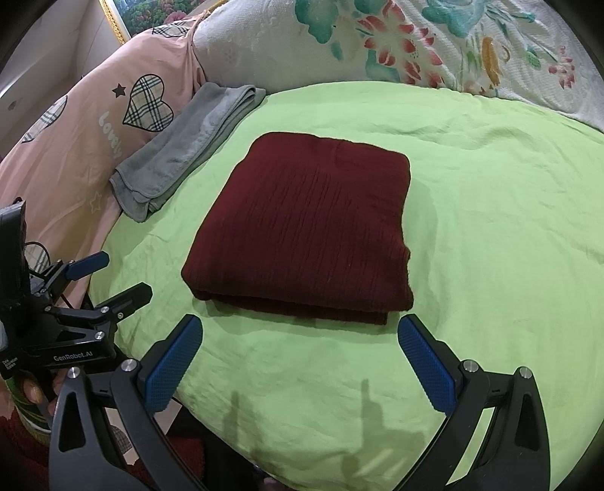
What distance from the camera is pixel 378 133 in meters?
0.36

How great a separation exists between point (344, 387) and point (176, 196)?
49.6 cm

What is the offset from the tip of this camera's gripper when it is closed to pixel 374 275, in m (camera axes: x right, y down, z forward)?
(0.060, -0.016, 0.054)

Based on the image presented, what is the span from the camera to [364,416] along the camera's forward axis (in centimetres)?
15.4

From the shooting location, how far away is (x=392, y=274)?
6.93 inches

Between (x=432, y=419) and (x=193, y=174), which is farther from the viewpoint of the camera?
(x=193, y=174)

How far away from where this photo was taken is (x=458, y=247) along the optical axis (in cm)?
21.2

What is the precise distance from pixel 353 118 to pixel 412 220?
26.9cm

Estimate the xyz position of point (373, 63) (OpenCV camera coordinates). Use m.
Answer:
(0.178, -0.448, 0.406)

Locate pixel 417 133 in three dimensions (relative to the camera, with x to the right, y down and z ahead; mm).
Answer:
(205, -203, 331)

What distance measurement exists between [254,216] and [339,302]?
11.5cm

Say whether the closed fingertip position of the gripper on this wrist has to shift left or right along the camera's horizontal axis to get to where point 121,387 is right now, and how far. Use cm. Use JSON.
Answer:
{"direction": "left", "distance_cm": 6.2}

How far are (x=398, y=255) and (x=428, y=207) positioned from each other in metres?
0.12

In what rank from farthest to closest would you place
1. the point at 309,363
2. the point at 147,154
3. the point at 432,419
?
1. the point at 147,154
2. the point at 309,363
3. the point at 432,419

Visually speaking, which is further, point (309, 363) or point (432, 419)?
point (309, 363)

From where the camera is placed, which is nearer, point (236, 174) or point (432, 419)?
point (432, 419)

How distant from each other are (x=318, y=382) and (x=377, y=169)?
236 mm

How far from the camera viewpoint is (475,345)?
14.5cm

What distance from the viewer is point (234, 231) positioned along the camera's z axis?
223 millimetres

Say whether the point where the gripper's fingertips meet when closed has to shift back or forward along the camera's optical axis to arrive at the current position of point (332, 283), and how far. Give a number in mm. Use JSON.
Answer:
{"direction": "forward", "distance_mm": 59}

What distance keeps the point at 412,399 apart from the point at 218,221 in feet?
0.84

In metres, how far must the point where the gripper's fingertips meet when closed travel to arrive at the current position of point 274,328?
0.11

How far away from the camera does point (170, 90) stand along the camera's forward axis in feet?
1.79

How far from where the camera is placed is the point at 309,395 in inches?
7.02

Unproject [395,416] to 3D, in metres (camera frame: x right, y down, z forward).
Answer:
(0.079, 0.138, 0.145)

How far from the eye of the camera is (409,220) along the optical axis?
10.02 inches

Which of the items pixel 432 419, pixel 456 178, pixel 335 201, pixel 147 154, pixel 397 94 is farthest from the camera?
pixel 147 154
